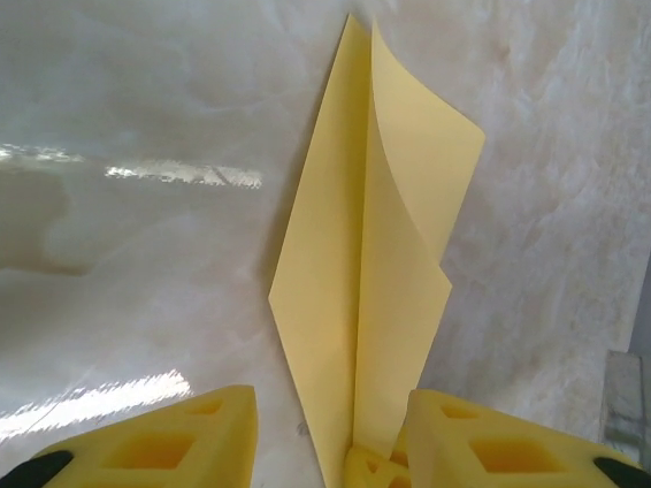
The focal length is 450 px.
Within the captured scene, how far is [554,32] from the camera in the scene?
0.244 meters

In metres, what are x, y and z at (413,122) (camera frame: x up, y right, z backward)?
(0.048, 0.035, -0.179)

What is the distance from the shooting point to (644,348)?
577 mm

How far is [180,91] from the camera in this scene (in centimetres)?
11.7

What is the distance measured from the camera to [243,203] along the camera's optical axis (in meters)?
0.136

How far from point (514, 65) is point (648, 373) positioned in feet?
0.536

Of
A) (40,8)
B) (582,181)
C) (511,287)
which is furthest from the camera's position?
(582,181)

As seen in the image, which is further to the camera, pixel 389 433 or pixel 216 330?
pixel 389 433

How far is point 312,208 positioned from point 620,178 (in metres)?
0.330

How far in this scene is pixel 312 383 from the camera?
6.72 inches

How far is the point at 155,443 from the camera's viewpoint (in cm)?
7.2

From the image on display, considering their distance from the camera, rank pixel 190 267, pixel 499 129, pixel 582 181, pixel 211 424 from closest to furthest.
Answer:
pixel 211 424 → pixel 190 267 → pixel 499 129 → pixel 582 181

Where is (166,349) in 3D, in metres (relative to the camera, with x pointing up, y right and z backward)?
(-0.030, -0.045, -0.129)

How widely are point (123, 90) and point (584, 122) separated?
11.57 inches

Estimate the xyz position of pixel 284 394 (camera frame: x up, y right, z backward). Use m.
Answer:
(-0.054, -0.015, -0.163)

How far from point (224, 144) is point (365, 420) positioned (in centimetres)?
12.4

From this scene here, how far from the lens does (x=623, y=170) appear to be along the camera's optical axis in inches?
14.58

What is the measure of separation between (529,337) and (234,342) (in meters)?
0.235

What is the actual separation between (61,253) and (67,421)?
0.145ft

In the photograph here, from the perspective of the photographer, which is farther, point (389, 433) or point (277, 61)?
point (389, 433)

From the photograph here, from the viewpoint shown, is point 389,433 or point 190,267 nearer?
point 190,267

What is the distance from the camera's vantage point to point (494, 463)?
7.2 centimetres

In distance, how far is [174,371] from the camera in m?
0.132
